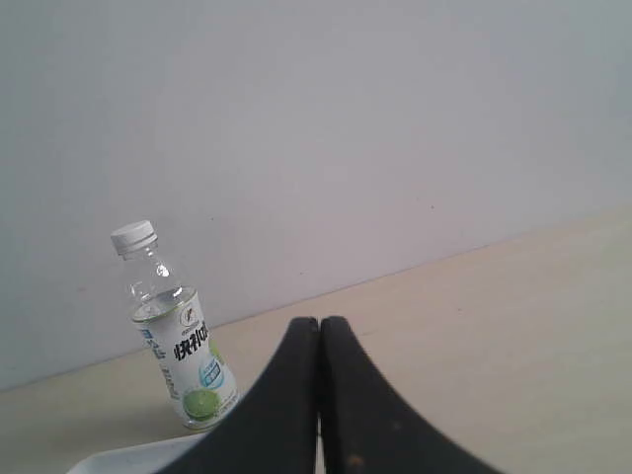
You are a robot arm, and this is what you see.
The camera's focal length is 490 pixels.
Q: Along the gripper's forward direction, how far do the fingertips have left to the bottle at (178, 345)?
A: ~11.7 inches
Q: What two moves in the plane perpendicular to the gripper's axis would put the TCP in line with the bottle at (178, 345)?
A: Left 5.1 inches, down 8.0 inches
